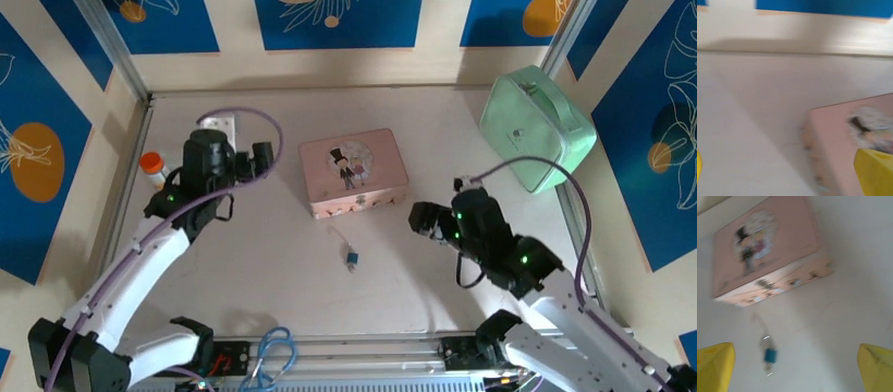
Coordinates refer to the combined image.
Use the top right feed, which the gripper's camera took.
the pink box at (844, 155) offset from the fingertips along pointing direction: 13.3 cm.
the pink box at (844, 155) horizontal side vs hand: Right.
